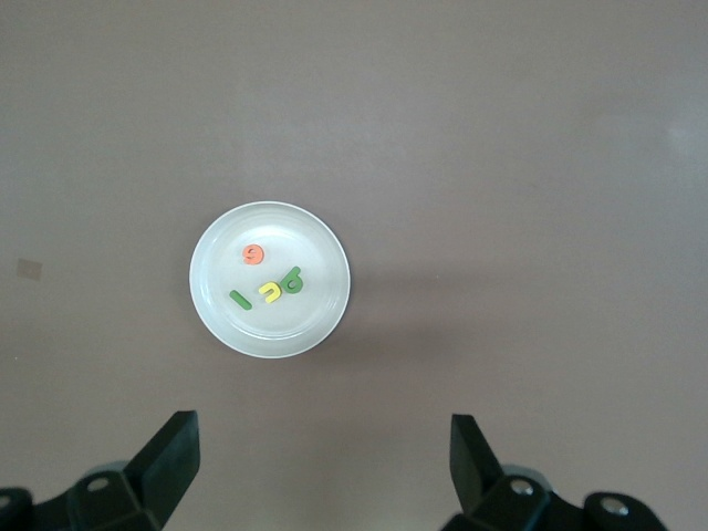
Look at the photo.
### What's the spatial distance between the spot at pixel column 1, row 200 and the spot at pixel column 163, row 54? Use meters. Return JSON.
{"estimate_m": 0.273}

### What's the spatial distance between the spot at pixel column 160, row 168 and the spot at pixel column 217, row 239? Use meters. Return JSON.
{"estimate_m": 0.112}

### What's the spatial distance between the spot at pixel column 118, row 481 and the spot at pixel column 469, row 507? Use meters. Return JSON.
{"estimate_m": 0.094}

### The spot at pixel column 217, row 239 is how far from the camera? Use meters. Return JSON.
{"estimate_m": 0.534}

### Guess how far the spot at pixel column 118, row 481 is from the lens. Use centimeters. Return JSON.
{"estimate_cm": 10.6}

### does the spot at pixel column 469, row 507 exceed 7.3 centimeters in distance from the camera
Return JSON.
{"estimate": true}

